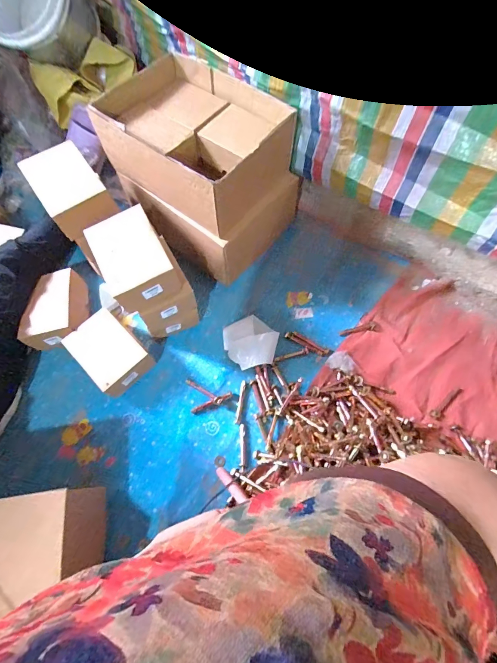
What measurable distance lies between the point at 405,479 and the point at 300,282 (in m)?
0.847

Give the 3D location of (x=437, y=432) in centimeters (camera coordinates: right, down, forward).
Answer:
(47.3, 25.4, 82.4)

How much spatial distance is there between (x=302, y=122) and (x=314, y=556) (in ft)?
2.951

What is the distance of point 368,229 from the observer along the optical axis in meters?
1.003

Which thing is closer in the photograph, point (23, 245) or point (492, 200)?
point (492, 200)

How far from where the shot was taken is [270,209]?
0.900 m

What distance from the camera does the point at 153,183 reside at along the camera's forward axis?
82.2 centimetres

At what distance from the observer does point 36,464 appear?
780mm

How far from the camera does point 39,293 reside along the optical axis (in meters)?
0.845

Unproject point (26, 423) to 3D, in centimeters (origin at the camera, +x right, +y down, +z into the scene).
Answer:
(-55.7, 23.1, 81.0)

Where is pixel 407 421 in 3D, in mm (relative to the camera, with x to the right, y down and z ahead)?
(379, 216, 784)

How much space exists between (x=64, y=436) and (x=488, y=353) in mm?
1153

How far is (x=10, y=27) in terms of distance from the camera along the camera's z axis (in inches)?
34.83

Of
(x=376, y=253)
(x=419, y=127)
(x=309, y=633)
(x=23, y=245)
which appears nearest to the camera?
(x=309, y=633)

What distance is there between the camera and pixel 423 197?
2.491 ft

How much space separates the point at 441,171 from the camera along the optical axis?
2.263ft

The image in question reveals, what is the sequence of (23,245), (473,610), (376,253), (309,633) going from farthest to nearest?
1. (376,253)
2. (23,245)
3. (473,610)
4. (309,633)

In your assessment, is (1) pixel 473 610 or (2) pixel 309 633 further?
(1) pixel 473 610

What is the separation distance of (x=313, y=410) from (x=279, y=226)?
544mm

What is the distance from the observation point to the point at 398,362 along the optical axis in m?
0.905

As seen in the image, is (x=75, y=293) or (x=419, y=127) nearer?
(x=419, y=127)

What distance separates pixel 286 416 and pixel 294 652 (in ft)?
2.493

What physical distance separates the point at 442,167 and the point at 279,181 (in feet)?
1.190
